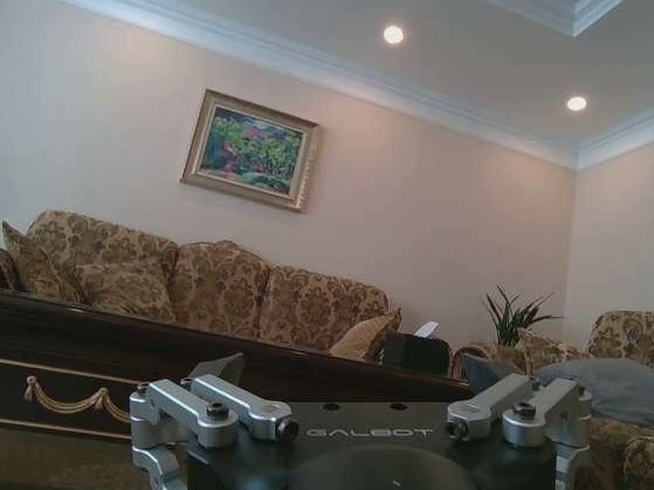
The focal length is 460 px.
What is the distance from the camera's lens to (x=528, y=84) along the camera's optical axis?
314.2 centimetres

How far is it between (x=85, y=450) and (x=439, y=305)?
233.6 centimetres

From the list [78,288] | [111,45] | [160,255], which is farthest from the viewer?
[111,45]

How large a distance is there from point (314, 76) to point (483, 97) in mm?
1259

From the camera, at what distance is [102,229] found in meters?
2.471

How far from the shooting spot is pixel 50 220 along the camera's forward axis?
240.7 cm

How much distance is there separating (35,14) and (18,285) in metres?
1.944

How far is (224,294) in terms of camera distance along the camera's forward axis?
8.338ft

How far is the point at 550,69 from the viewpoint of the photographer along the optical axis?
9.696 feet

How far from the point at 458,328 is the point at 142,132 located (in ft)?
8.128

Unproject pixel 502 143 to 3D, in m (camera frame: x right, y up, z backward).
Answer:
(1.378, 0.799, -3.594)

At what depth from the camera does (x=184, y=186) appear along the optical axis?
289.9cm

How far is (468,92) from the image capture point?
3.377 metres

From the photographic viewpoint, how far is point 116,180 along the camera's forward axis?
2798mm

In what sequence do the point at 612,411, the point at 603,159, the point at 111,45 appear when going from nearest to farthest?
1. the point at 612,411
2. the point at 111,45
3. the point at 603,159

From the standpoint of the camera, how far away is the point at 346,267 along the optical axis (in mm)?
3089

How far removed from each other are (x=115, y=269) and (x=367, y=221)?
1.641m

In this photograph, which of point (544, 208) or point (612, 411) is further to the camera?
point (544, 208)

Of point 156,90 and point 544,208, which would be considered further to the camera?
point 544,208

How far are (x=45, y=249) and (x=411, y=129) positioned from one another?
2.479 m

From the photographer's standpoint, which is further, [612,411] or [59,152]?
[59,152]

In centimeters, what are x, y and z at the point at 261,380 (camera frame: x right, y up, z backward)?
(-11.8, -24.5, -81.7)

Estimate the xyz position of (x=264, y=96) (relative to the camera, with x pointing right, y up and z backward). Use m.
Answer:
(-0.420, 1.008, -3.138)
